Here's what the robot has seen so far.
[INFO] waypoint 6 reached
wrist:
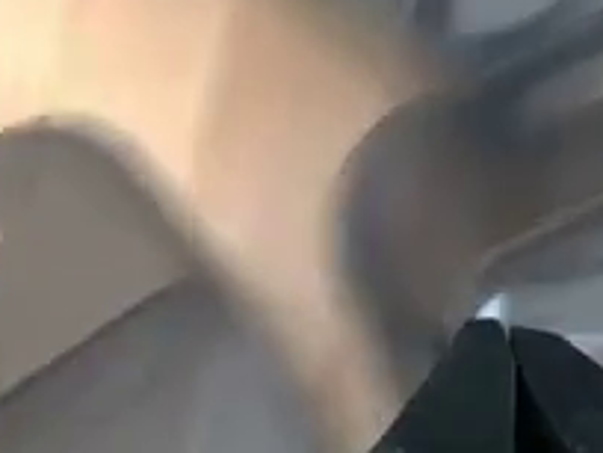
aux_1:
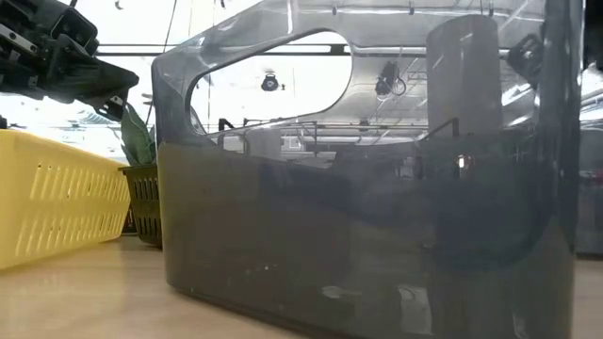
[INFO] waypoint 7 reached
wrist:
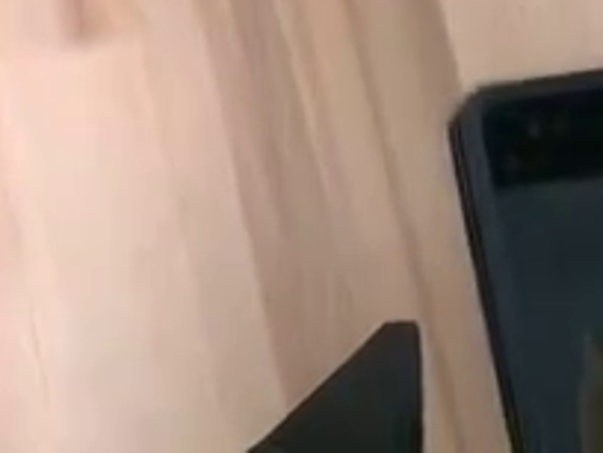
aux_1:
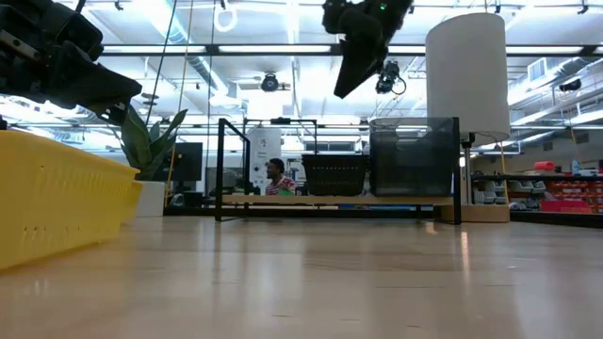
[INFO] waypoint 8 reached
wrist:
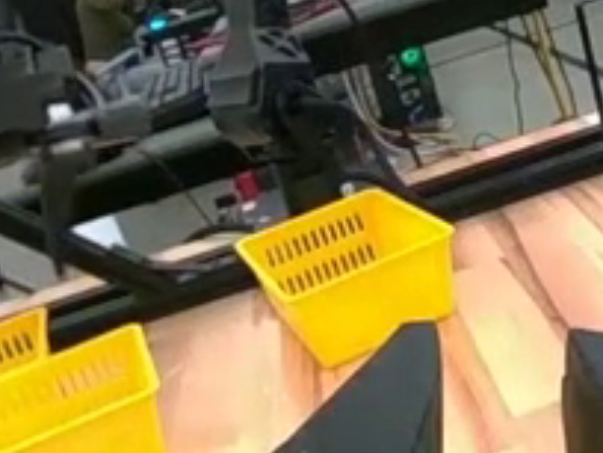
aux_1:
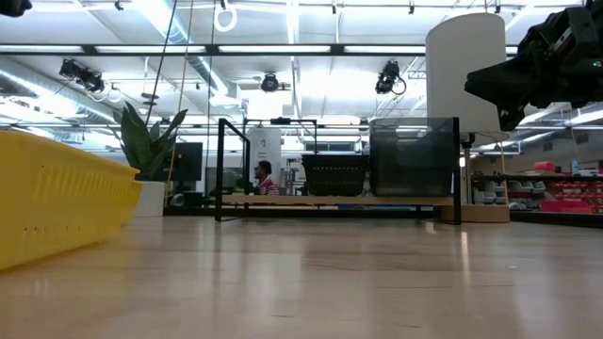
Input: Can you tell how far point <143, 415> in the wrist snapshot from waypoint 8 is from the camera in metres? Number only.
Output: 0.52
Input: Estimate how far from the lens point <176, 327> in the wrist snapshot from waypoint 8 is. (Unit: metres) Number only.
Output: 0.76
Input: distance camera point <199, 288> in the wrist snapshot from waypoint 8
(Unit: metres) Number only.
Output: 0.79
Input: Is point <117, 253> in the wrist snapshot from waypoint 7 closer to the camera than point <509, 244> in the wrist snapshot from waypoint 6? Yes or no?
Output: No.
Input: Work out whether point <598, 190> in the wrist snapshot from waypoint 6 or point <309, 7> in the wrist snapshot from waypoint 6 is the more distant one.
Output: point <309, 7> in the wrist snapshot from waypoint 6
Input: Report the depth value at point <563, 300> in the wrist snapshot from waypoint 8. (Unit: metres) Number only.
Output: 0.57
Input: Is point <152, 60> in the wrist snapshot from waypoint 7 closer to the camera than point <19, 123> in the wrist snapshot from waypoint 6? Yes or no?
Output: No.
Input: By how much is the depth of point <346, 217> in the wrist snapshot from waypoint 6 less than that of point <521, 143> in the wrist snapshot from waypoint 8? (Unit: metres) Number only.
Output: 0.59
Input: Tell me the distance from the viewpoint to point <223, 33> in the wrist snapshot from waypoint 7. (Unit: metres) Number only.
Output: 0.33
